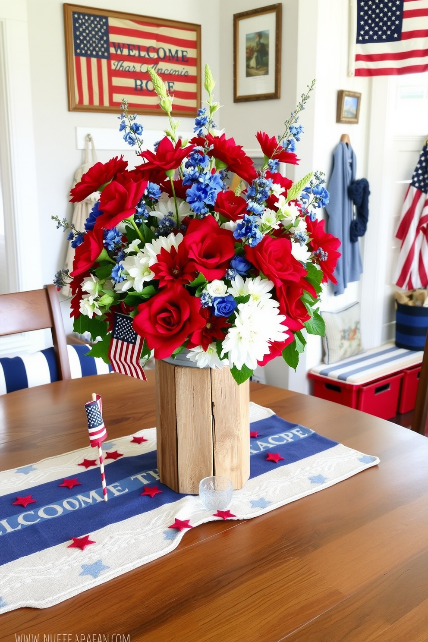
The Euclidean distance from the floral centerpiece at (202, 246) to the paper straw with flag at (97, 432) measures 0.44 metres.
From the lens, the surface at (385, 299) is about 4.10 metres away.
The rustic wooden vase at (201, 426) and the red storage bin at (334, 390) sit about 1.88 metres from each other.
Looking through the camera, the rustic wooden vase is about 1.92 metres away.
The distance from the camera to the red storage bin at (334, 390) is 3.73 metres.
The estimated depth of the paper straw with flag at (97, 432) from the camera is 1.91 metres.
